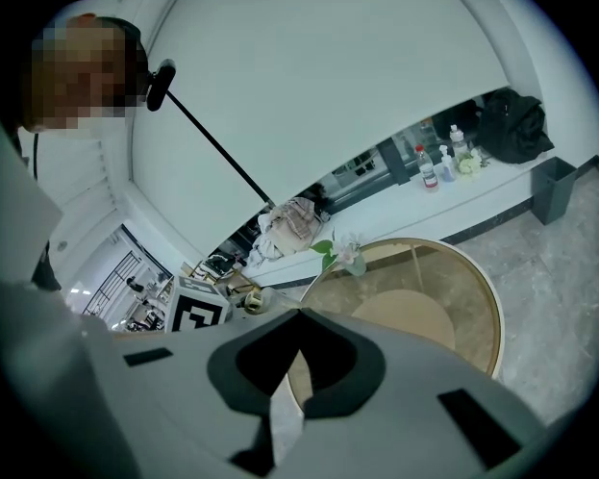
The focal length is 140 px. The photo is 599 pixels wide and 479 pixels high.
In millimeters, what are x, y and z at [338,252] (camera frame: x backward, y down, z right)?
(-415, 39, 116)

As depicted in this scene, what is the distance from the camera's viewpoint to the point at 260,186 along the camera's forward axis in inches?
39.83

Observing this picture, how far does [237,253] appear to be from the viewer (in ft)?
5.55

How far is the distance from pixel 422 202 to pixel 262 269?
4.434 ft

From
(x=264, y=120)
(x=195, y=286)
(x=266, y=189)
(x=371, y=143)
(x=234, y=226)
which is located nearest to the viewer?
(x=195, y=286)

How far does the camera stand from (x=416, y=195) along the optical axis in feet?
1.98

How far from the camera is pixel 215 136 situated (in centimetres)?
81.6

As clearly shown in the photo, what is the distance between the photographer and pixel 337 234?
889 mm

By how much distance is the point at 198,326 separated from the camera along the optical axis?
131 millimetres

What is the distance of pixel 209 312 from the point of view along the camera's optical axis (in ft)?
0.46

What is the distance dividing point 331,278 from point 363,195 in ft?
2.11

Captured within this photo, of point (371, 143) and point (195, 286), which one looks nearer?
point (195, 286)

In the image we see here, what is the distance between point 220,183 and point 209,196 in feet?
0.81

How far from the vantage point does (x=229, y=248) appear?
204.6 centimetres

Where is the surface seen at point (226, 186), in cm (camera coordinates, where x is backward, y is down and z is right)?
(-109.0, -44.4, -61.3)

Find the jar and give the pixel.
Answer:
(251, 301)

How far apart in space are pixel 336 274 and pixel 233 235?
144.7cm

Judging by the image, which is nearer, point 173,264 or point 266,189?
point 266,189
